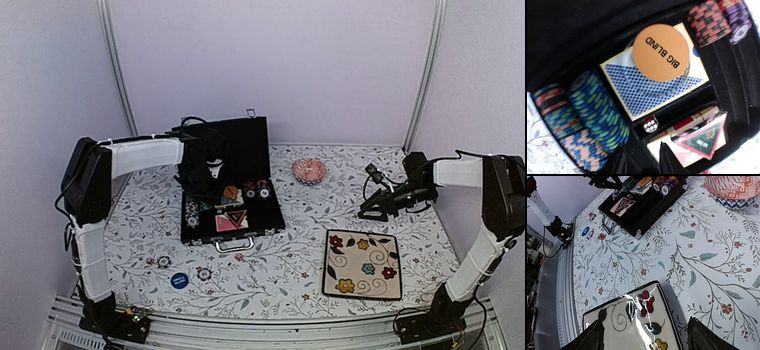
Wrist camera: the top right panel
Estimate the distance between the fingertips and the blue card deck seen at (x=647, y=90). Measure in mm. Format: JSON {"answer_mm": 51}
